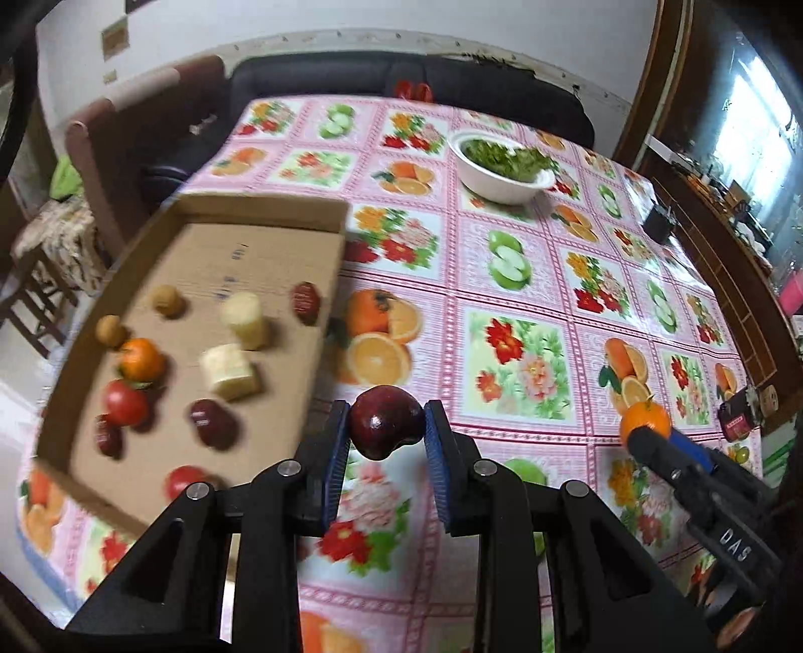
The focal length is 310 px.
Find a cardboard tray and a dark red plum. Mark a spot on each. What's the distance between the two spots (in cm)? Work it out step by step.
Cardboard tray: pixel (280, 216), depth ~ 28.3 cm
Dark red plum: pixel (386, 421), depth ~ 10.7 cm
Gap in the image plane ~ 18.0 cm
Depth gap = 28.3 - 10.7 = 17.6 cm
Total distance = sqrt(gap in the image plane**2 + depth gap**2) = sqrt(18.0**2 + 17.6**2) = 25.2 cm
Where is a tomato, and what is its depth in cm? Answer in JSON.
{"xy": [125, 402], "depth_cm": 14.6}
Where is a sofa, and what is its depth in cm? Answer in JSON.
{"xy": [360, 75], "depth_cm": 103.5}
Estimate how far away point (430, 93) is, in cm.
99.3
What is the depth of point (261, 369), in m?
0.202
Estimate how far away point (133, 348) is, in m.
0.163
